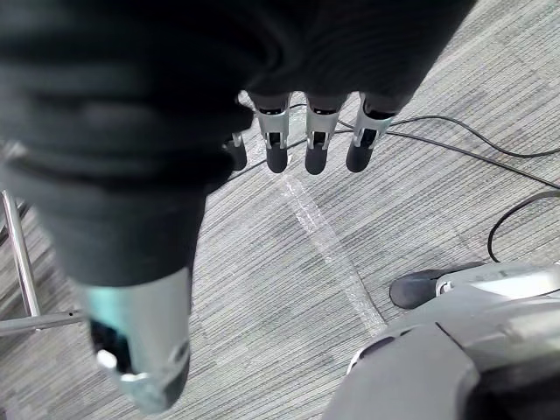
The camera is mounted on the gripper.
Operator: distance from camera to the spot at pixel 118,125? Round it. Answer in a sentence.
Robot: Looking through the camera, the spot at pixel 118,125 is about 0.04m away.
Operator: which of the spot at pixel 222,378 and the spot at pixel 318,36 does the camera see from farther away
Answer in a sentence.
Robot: Of the pair the spot at pixel 222,378 and the spot at pixel 318,36, the one farther out is the spot at pixel 222,378.
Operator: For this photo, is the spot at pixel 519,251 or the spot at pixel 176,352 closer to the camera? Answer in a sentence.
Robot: Looking at the spot at pixel 519,251 and the spot at pixel 176,352, what sits nearer the lens is the spot at pixel 176,352.
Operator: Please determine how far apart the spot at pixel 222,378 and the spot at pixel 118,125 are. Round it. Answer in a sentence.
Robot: distance from the spot at pixel 222,378 to the spot at pixel 118,125 is roughly 0.76m
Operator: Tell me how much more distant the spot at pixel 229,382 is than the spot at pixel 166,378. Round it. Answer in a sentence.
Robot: Subtracting the depth of the spot at pixel 166,378 from that of the spot at pixel 229,382 gives 0.59m.
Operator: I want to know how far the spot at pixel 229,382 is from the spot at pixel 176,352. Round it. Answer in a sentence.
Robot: The spot at pixel 229,382 and the spot at pixel 176,352 sit about 0.70m from each other.
